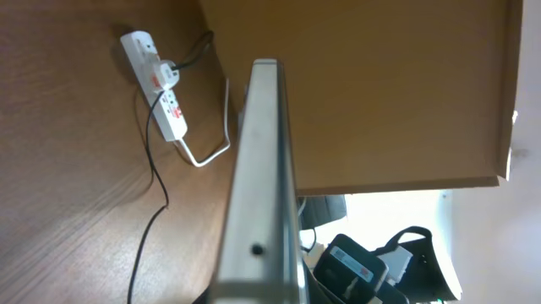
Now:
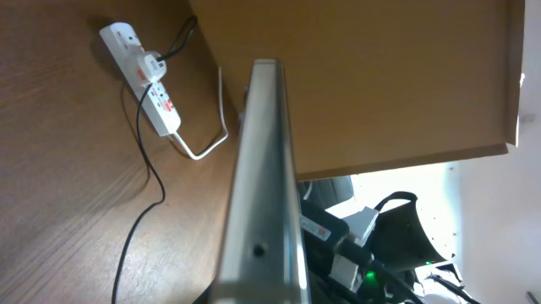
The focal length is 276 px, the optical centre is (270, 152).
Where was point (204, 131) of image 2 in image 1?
[208, 139]
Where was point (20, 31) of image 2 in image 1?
[51, 33]
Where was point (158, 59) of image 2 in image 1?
[172, 68]
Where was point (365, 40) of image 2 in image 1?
[369, 66]
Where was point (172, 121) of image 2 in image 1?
[179, 127]
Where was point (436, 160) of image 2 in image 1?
[432, 186]
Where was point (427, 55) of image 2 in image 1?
[427, 85]
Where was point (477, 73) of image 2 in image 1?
[473, 107]
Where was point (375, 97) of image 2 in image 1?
[375, 121]
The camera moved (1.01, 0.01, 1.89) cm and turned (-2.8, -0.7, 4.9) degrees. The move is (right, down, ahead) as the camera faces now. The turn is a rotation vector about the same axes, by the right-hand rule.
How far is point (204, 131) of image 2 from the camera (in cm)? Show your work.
In image 1: (208, 139)
Lens distortion: small
With the camera's turn undone = (208, 139) rotated by (2.8, 0.7, -4.9) degrees = (210, 131)
Parallax in x = 210 - 204 = 6 px, too small to triangulate
Depth by eye ≈ 69.8 cm
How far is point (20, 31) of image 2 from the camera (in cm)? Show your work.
In image 1: (51, 33)
Lens distortion: small
With the camera's turn undone = (51, 33) rotated by (2.8, 0.7, -4.9) degrees = (42, 37)
Parallax in x = 42 - 20 = 22 px
Pixels from centre = 42 - 270 = -228 px
Depth = (focal length × move right - pixels from centre × move ahead) / parallax = (276 × 1.01 - (-228) × 1.89) / 22 = (278.76 - (-430.92)) / 22 = 709.68 / 22 = 32.3 cm
